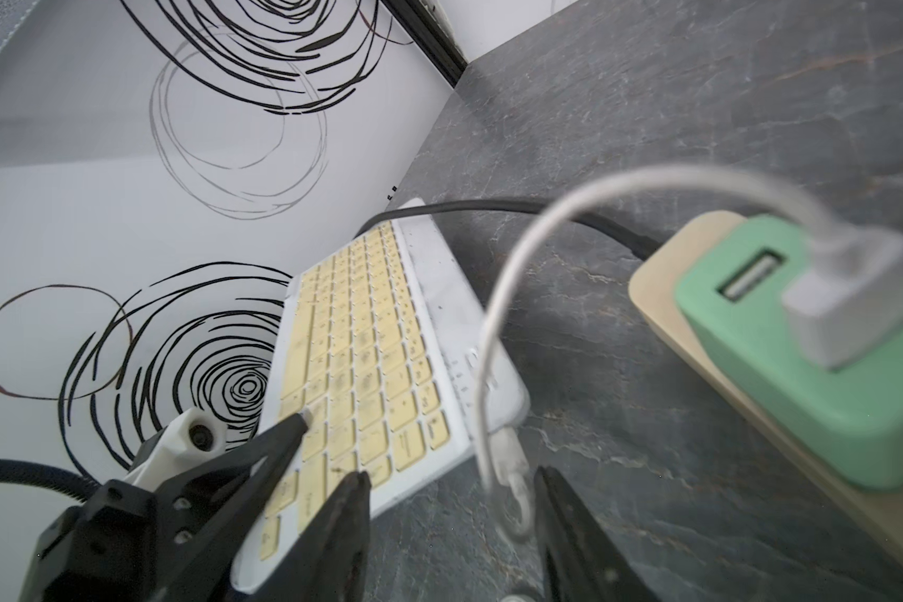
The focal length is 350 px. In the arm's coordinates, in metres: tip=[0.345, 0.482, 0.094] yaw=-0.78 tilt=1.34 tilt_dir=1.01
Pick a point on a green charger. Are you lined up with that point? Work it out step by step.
Green charger: at (810, 385)
Going straight down, the gripper lands at: (589, 541)
Offset right in the image ~ 0.077 m
Offset up in the image ~ -0.003 m
Image right, in the arm's axes = (cos(yaw), sin(yaw)) = (cos(-0.78), sin(-0.78)) = (0.711, -0.703)
Image up, in the arm's axes = (-sin(yaw), cos(yaw)) = (0.703, 0.711)
Move = offset right * image right + offset up * image up = 0.077 * (0.711, -0.703) + (-0.003) * (0.703, 0.711) = (0.053, -0.056) m
Goal = tip + move = (0.345, 0.482) + (0.053, -0.056) = (0.398, 0.426) m
Length of the move = sqrt(0.053**2 + (-0.056)**2) = 0.077 m
Lined up (within 0.02 m)? 0.077 >= 0.02, so no
